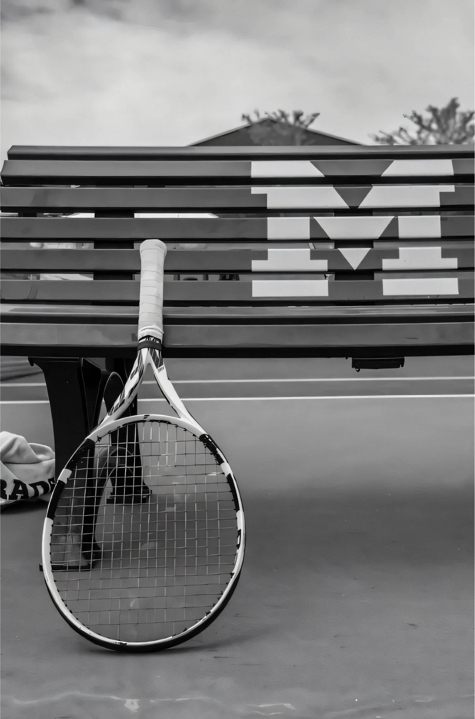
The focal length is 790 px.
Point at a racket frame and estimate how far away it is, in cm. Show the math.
Position in the image: (89, 443)
Edges: (134, 650), (152, 337)
Size in pixels = sqrt((152 - 134)**2 + (650 - 337)**2) = 314 px
Actual size ~ 46.4 cm
Distance from the camera = focal length * actual size / size in pixels = 790 * 46.4 / 314 = 116.7 cm
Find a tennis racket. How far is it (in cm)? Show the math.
Position in the image: (143, 512)
Edges: (137, 651), (160, 242)
Size in pixels = sqrt((160 - 137)**2 + (651 - 242)**2) = 410 px
Actual size ~ 69.6 cm
Distance from the camera = focal length * actual size / size in pixels = 790 * 69.6 / 410 = 134.1 cm
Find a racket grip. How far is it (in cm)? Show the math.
Position in the image: (151, 289)
Edges: (150, 336), (152, 239)
Size in pixels = sqrt((152 - 150)**2 + (336 - 239)**2) = 97 px
Actual size ~ 16.3 cm
Distance from the camera = focal length * actual size / size in pixels = 790 * 16.3 / 97 = 132.8 cm
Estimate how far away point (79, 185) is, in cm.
158.1
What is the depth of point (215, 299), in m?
1.460
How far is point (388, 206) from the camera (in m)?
1.555
